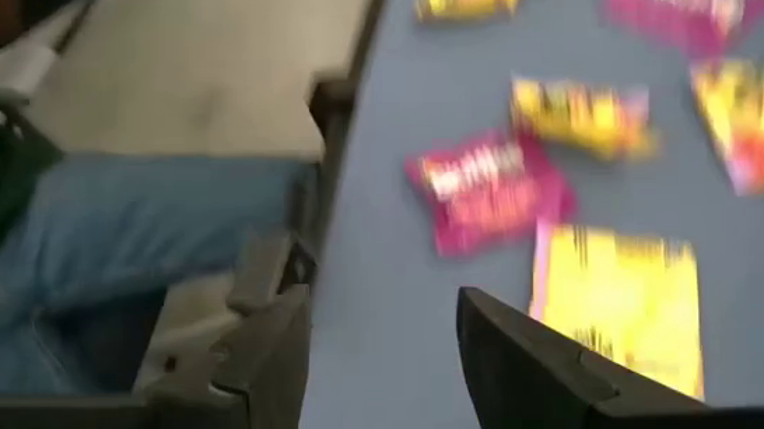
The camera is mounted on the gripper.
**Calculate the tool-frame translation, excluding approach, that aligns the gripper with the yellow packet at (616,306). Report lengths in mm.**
right by 122, down by 60

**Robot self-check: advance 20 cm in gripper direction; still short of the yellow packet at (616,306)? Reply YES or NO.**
NO

